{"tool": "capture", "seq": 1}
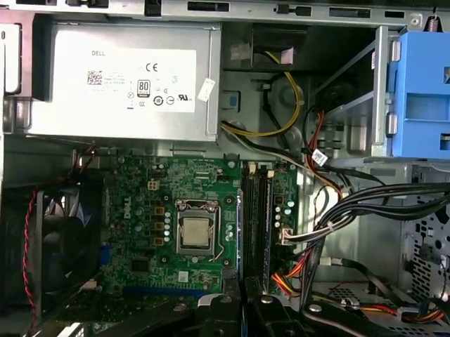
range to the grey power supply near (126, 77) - 0.190 m
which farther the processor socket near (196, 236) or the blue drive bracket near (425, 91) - the processor socket
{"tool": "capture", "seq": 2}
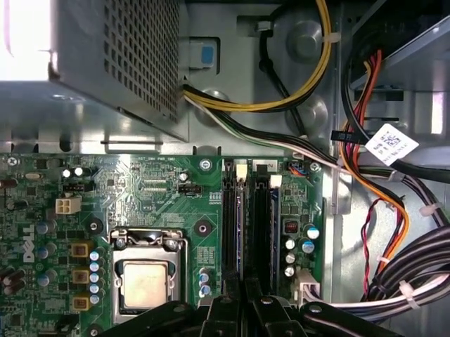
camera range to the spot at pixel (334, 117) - 0.191 m
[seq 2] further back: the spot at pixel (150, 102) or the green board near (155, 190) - the green board near (155, 190)
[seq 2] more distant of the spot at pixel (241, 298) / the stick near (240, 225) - the stick near (240, 225)
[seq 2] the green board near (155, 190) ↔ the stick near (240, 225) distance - 0.062 m
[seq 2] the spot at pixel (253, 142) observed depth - 0.187 m
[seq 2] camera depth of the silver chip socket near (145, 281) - 0.184 m
